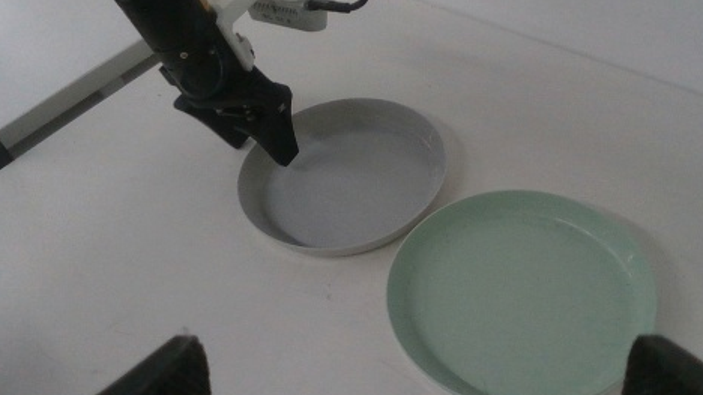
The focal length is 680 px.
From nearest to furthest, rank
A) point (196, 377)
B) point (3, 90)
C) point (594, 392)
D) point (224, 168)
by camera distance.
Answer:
1. point (196, 377)
2. point (594, 392)
3. point (224, 168)
4. point (3, 90)

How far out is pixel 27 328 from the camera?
534 millimetres

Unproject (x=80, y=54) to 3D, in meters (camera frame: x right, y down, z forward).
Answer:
(-0.307, -0.162, 0.785)

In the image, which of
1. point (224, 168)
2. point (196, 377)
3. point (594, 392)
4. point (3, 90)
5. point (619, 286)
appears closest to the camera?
point (196, 377)

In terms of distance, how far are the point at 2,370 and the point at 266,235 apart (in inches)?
8.54

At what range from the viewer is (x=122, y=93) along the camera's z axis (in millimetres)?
731

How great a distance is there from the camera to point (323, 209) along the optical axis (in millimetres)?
569

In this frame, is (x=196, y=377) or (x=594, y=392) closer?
(x=196, y=377)

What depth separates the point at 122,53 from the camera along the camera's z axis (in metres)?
0.781

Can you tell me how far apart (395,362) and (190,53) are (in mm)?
267

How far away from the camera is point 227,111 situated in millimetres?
547

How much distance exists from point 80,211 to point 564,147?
0.430 meters

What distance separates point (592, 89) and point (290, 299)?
345mm

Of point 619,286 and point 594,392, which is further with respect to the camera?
point 619,286

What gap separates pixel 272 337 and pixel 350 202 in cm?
13.7

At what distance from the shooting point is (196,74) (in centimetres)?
51.4

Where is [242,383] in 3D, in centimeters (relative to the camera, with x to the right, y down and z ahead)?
(-7.5, 12.9, 47.0)

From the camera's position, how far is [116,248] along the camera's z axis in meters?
0.577

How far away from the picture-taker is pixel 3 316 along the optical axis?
0.545 m

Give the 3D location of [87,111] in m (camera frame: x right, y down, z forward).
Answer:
(-0.273, -0.089, 0.717)

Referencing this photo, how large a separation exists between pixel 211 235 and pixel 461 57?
0.313 metres

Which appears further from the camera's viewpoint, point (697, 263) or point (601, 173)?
point (601, 173)

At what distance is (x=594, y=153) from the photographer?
22.56 inches
